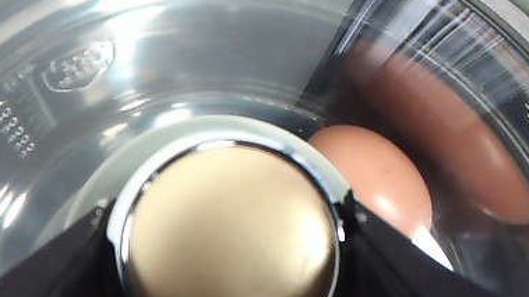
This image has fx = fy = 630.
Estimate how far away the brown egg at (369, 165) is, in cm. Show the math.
Physical size ≈ 4.9 cm
Edge pixels: (331, 127), (429, 224)
Size in pixels = sqrt((429 - 331)^2 + (224 - 127)^2) = 138 px
Distance from the camera = focal length * physical size / size in pixels = 630 * 4.9 / 138 = 22.4 cm
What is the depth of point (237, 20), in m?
0.219
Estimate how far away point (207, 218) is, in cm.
10.8
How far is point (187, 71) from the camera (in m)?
0.228
